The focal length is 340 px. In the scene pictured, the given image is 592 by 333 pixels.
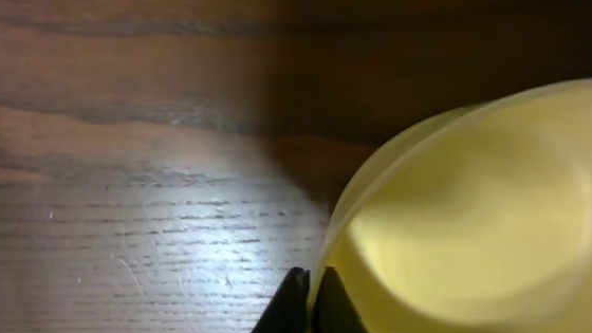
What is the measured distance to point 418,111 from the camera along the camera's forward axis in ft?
0.36

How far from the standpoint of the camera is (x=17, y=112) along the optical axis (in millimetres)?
110

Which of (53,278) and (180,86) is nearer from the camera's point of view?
(180,86)

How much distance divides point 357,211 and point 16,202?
116 millimetres

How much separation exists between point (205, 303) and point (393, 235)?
0.248 feet

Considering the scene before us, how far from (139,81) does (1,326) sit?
11.2cm

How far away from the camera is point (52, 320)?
0.13 meters

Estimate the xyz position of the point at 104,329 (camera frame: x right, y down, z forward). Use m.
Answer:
(-0.075, 0.064, 0.135)

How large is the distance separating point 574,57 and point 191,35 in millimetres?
119

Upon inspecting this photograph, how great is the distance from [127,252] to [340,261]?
77 mm

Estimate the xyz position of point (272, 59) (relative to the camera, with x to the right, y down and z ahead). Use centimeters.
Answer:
(-0.7, -3.2, 10.5)

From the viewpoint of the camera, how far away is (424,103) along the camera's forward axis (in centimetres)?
10.9

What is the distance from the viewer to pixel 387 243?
0.12m

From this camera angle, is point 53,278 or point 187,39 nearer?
point 187,39

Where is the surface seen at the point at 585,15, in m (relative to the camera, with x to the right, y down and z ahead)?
(0.088, -0.046, 0.101)

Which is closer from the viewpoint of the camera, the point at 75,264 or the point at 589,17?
the point at 589,17

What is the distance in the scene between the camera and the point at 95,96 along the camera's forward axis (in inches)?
4.26

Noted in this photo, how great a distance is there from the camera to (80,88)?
0.11m

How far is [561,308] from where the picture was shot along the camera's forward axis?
120mm

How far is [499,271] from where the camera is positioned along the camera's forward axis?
121mm
